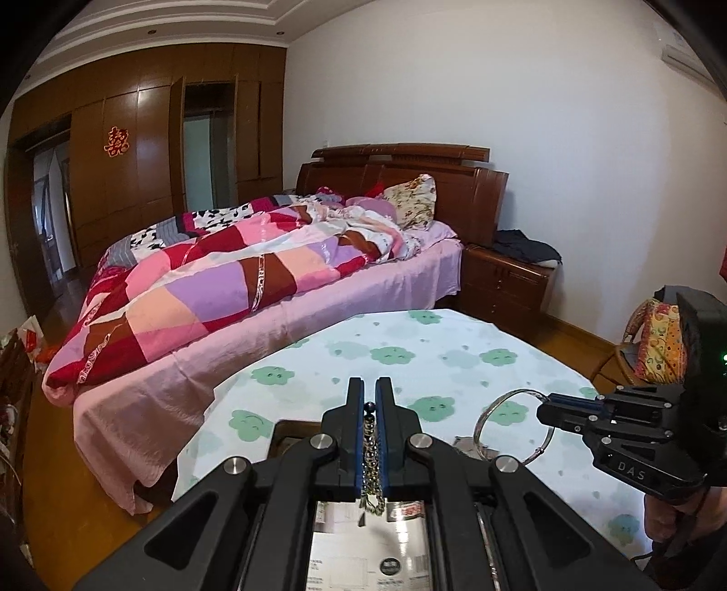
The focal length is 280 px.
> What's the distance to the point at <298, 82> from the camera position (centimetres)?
Maybe 241 cm.
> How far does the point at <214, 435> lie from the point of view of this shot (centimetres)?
I'd say 29 cm.
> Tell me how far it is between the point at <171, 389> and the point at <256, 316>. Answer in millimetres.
The distance is about 355 mm.
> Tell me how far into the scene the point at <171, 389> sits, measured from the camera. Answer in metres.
Roughly 0.61 m from the viewpoint.
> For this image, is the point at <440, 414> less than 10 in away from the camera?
No
